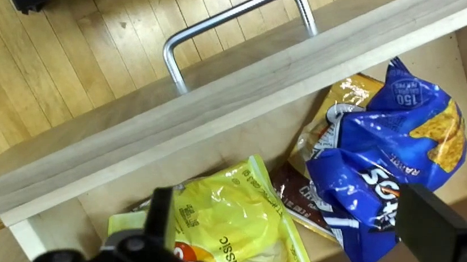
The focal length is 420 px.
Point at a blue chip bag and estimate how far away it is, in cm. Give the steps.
Position in the image: (392, 143)
Endpoints: (325, 221), (437, 86)
Size in the image = √((437 − 325)² + (221 − 86)²) = 175 px
Physical size ≈ 11.9 cm
Distance from the camera = focal length × physical size ÷ size in the image = 420 × 11.9 ÷ 175 = 28.6 cm
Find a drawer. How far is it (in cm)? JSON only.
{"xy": [466, 13], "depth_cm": 22.0}
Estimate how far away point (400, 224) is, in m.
0.160
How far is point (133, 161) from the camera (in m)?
0.232
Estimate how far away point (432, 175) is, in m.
0.279
